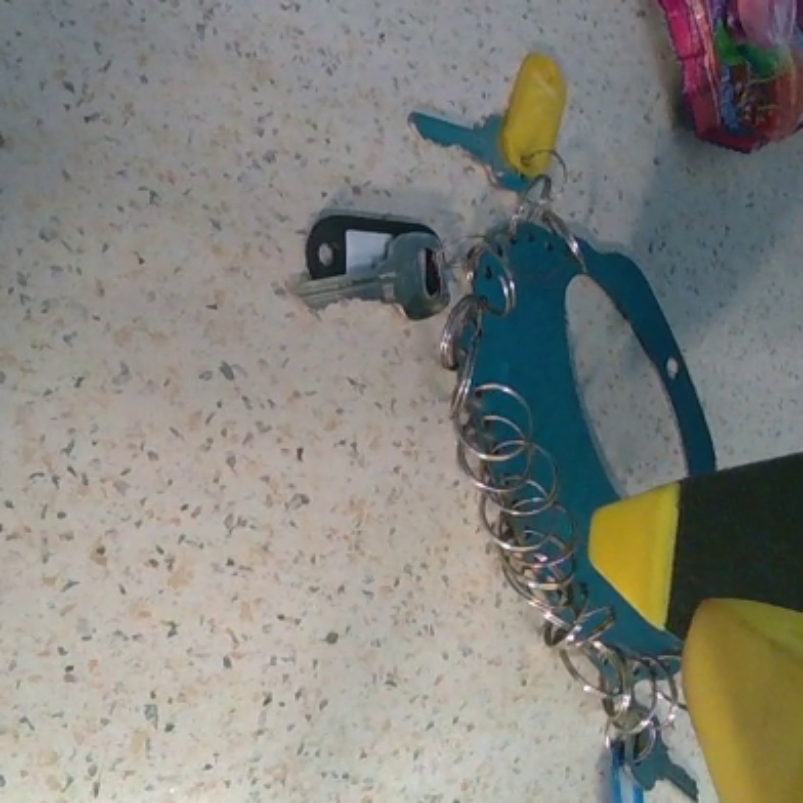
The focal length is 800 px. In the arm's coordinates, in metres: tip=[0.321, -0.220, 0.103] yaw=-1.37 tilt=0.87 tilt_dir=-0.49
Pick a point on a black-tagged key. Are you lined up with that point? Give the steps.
Black-tagged key: at (375, 275)
Spot straight below the gripper: (46, 562)
Gap right in the picture ≈ 0.087 m
Gap up in the picture ≈ 0.073 m
Picture right, in the arm's axes = (cos(yaw), sin(yaw)) = (cos(-1.37), sin(-1.37)) = (0.199, -0.980)
Picture up, in the arm's axes = (-sin(yaw), cos(yaw)) = (0.980, 0.199)
Move = gap right × picture right + gap up × picture up = 0.087 × (0.199, -0.980) + 0.073 × (0.980, 0.199) = (0.089, -0.071) m
Target = tip + move = (0.321, -0.220) + (0.089, -0.071) = (0.410, -0.291) m
Distance to move = √(0.089² + (-0.071)²) = 0.114 m
Lined up (within 0.02 m)? 0.114 ≥ 0.02, so no
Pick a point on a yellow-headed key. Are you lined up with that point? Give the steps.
Yellow-headed key: at (531, 109)
Spot straight below the gripper: (46, 562)
Gap right in the picture ≈ 0.155 m
Gap up in the picture ≈ 0.140 m
Picture right, in the arm's axes = (cos(yaw), sin(yaw)) = (cos(-1.37), sin(-1.37)) = (0.199, -0.980)
Picture up, in the arm's axes = (-sin(yaw), cos(yaw)) = (0.980, 0.199)
Move = gap right × picture right + gap up × picture up = 0.155 × (0.199, -0.980) + 0.140 × (0.980, 0.199) = (0.168, -0.124) m
Target = tip + move = (0.321, -0.220) + (0.168, -0.124) = (0.489, -0.344) m
Distance to move = √(0.168² + (-0.124)²) = 0.209 m
Lined up (within 0.02 m)? 0.209 ≥ 0.02, so no
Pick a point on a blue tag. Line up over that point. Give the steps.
Blue tag: at (634, 793)
Spot straight below the gripper: (46, 562)
Gap right in the picture ≈ 0.197 m
Gap up in the picture ≈ -0.086 m
Picture right, in the arm's axes = (cos(yaw), sin(yaw)) = (cos(-1.37), sin(-1.37)) = (0.199, -0.980)
Picture up, in the arm's axes = (-sin(yaw), cos(yaw)) = (0.980, 0.199)
Move = gap right × picture right + gap up × picture up = 0.197 × (0.199, -0.980) + (-0.086) × (0.980, 0.199) = (-0.045, -0.210) m
Target = tip + move = (0.321, -0.220) + (-0.045, -0.210) = (0.276, -0.430) m
Distance to move = √((-0.045)² + (-0.210)²) = 0.215 m
Already lined up (within 0.02 m)? 0.215 ≥ 0.02, so no
